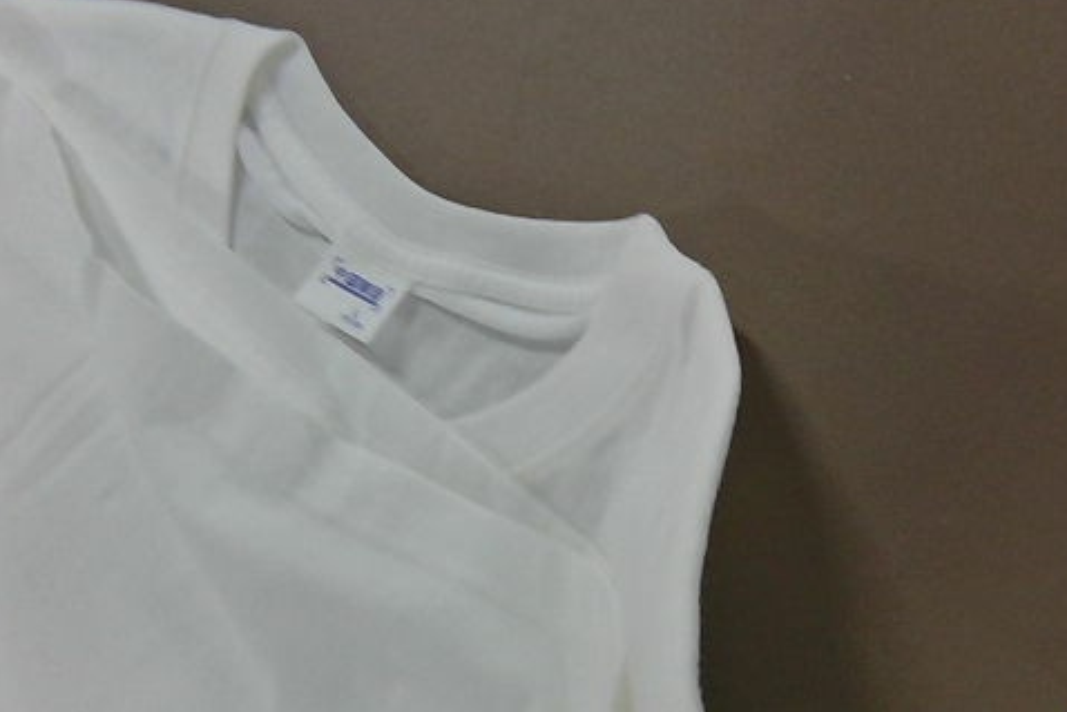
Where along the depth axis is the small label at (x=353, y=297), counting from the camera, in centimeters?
Roughly 31.2 cm.

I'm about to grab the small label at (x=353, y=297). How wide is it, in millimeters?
Close to 20 mm.

